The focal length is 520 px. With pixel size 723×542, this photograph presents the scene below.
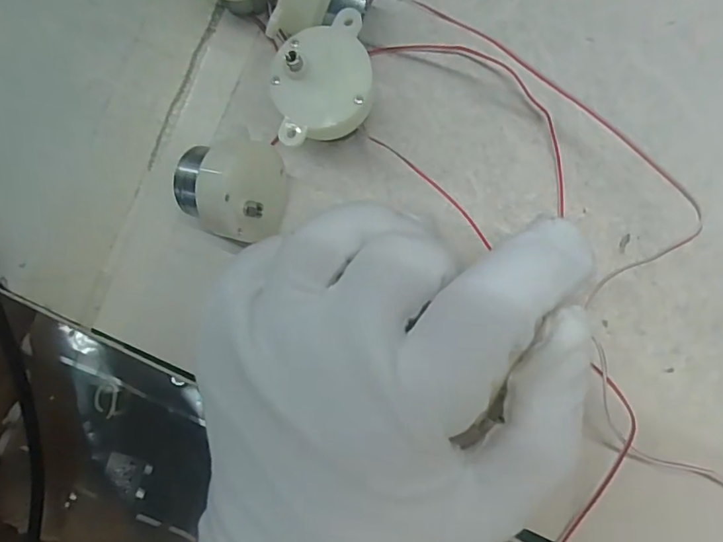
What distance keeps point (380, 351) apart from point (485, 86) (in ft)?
0.34

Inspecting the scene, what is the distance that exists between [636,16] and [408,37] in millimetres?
74

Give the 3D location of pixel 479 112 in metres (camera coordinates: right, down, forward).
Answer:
(0.040, -0.054, 0.179)

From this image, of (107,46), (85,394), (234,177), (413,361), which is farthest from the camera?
(85,394)

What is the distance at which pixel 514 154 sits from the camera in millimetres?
177

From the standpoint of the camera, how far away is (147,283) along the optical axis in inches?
7.29

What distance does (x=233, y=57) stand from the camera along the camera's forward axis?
0.623 ft

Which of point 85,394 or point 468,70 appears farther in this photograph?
point 85,394

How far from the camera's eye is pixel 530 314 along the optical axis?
13.0 cm

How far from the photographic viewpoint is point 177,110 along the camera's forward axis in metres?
0.19

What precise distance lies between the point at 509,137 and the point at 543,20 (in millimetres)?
42

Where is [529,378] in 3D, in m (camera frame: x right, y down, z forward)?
(0.044, 0.028, 0.138)

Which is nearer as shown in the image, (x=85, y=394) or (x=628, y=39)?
(x=628, y=39)

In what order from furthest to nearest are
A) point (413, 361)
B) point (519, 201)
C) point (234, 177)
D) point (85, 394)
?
1. point (85, 394)
2. point (519, 201)
3. point (234, 177)
4. point (413, 361)

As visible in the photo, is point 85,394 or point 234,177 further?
point 85,394

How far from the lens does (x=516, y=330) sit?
129 millimetres

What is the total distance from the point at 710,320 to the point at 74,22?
0.819ft

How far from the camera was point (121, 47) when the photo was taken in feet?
0.64

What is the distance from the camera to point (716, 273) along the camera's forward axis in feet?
0.55

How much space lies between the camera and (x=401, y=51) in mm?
184

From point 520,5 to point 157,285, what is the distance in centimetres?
15.9

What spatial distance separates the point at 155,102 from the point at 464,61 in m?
0.11

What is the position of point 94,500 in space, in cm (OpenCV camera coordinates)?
(-27.1, 23.3, 52.2)
